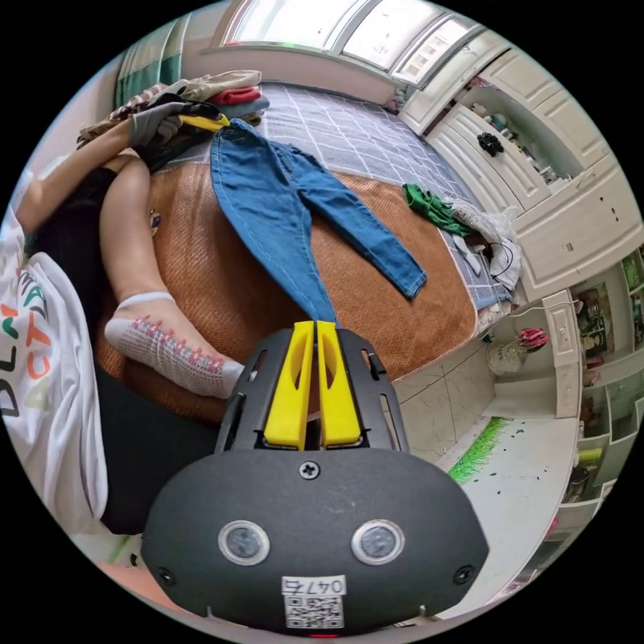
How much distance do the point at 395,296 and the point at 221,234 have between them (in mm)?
499

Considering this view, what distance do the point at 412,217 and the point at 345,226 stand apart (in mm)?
424

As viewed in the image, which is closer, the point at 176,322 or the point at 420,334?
the point at 176,322

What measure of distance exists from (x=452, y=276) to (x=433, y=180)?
0.905 meters

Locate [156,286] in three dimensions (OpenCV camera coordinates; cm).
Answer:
(-32.1, -7.8, 27.5)

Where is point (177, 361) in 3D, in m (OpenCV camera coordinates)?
(-0.226, 0.052, 0.240)

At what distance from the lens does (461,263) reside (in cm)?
76.9

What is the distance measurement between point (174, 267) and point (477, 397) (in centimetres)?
246.9

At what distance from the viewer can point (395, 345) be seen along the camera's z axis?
491 mm

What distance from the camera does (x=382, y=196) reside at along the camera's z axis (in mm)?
666

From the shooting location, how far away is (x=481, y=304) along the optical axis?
75.6cm

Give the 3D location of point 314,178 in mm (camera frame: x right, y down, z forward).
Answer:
(-28, -491, 511)

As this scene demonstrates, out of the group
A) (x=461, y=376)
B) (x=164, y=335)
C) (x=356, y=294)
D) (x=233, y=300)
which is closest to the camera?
(x=164, y=335)

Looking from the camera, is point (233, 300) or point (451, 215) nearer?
point (233, 300)

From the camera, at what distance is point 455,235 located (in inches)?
31.25

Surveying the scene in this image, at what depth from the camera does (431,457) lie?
1.209 m

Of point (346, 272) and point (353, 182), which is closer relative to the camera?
point (346, 272)

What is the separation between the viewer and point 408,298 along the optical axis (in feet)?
1.817

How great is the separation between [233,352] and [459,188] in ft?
6.577

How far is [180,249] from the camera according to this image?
1.126 feet

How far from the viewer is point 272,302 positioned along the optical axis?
39.4 centimetres

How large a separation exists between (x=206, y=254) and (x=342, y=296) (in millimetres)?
341

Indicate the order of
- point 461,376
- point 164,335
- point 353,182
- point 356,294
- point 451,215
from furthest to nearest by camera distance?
point 461,376 → point 451,215 → point 353,182 → point 356,294 → point 164,335
